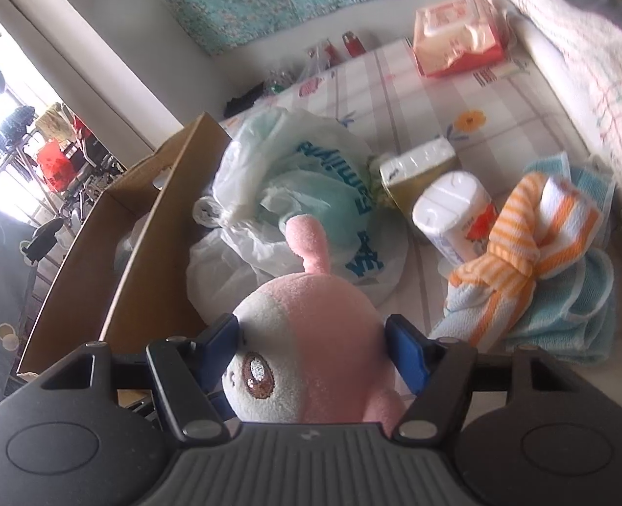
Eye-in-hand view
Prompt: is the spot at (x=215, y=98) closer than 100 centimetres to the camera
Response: No

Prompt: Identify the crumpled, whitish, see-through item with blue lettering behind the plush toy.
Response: It is a plastic bag.

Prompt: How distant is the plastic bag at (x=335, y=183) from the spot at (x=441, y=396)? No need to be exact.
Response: 24 centimetres

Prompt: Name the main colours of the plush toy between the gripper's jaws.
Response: Pink and white

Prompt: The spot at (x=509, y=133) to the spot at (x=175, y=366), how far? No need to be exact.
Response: 35 centimetres

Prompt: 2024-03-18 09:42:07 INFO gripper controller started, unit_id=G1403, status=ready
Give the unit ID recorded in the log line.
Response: G1403

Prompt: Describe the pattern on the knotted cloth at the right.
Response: Orange and pale stripes

